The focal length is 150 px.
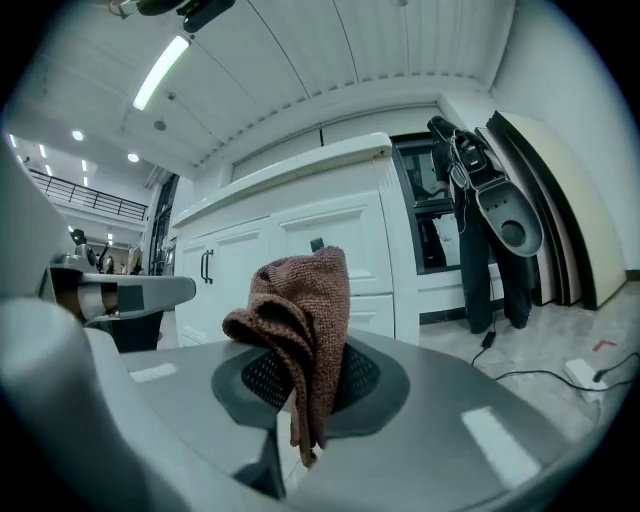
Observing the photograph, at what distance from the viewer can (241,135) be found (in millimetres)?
2118

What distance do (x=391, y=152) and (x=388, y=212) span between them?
15.6 centimetres

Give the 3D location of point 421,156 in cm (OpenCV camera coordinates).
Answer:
(120.2, -110.4, 140.3)

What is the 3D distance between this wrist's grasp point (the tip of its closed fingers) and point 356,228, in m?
0.26

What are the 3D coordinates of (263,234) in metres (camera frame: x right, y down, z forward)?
(-0.159, -0.045, 0.412)

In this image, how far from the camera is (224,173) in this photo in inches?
90.34

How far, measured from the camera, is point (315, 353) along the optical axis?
7.5cm

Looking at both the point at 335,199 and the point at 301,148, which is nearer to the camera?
the point at 335,199

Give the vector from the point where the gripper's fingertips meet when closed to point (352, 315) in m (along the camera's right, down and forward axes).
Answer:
(0.078, 0.087, 0.198)

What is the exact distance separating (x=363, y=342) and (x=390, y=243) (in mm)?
262

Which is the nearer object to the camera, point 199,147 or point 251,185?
point 251,185

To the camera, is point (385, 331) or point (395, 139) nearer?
point (385, 331)

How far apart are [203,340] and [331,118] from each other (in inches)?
105.99

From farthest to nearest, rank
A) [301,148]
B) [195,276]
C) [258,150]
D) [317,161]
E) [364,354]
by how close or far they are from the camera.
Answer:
[258,150]
[301,148]
[195,276]
[317,161]
[364,354]

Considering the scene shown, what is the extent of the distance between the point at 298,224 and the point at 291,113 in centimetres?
244.2

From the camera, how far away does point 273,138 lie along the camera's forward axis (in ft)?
6.81

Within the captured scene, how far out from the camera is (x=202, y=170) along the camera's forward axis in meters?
2.63

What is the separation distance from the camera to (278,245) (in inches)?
15.21

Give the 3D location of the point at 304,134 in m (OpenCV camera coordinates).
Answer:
(-0.225, -1.756, 1.951)

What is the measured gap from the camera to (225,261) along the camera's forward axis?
46.0 centimetres

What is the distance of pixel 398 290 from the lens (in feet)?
0.92

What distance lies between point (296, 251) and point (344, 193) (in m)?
0.18

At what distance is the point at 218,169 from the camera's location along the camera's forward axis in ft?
7.71

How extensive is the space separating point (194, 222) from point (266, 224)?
1.456 feet

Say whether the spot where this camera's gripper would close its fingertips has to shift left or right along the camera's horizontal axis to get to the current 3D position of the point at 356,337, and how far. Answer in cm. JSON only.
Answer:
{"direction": "right", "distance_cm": 3.0}

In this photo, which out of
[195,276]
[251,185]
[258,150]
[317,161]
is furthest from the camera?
[258,150]

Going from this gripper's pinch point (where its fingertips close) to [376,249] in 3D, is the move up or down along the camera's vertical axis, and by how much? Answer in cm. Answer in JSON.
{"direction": "up", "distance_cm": 5.5}
